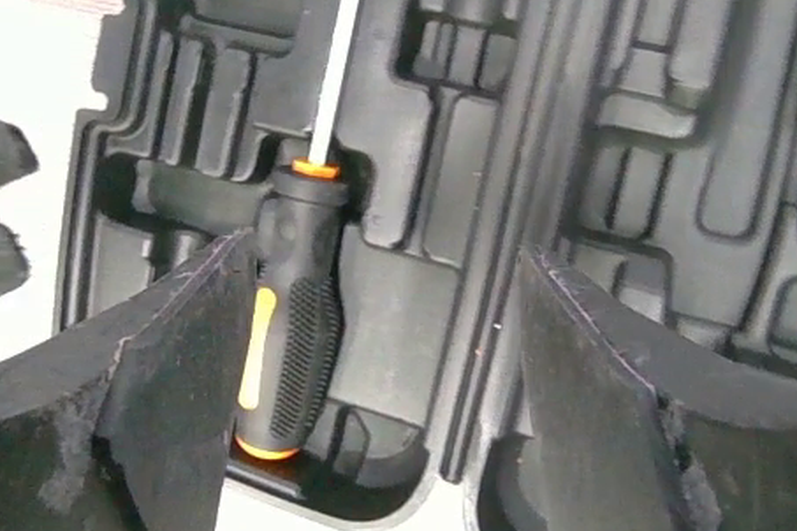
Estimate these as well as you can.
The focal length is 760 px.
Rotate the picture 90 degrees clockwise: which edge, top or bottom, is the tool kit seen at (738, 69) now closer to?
bottom
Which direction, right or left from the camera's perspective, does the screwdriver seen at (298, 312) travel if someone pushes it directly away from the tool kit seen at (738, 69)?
left
